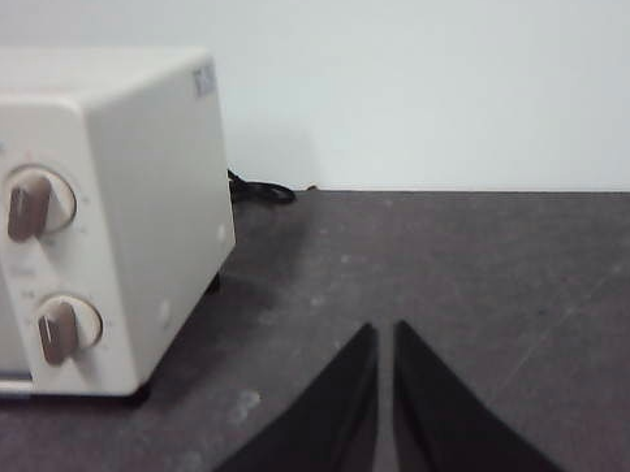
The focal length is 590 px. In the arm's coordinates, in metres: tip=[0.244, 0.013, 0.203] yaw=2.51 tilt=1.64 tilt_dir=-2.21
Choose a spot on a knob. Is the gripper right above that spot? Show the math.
Knob: at (37, 202)
Where the gripper would land: below the picture
Error right in the picture ≈ -0.170 m
Error up in the picture ≈ 0.169 m
Picture right, in the arm's axes = (cos(yaw), sin(yaw)) = (cos(2.51), sin(2.51)) = (-0.807, 0.590)
Picture up, in the arm's axes = (-sin(yaw), cos(yaw)) = (-0.590, -0.807)
Move = error right * picture right + error up * picture up = -0.170 * (-0.807, 0.590) + 0.169 * (-0.590, -0.807) = (0.037, -0.237) m
Target = tip + move = (0.244, 0.013) + (0.037, -0.237) = (0.281, -0.224) m
Distance to move = sqrt(0.037^2 + (-0.237)^2) = 0.240 m
Lined up (within 0.02 m)? 0.240 >= 0.02, so no
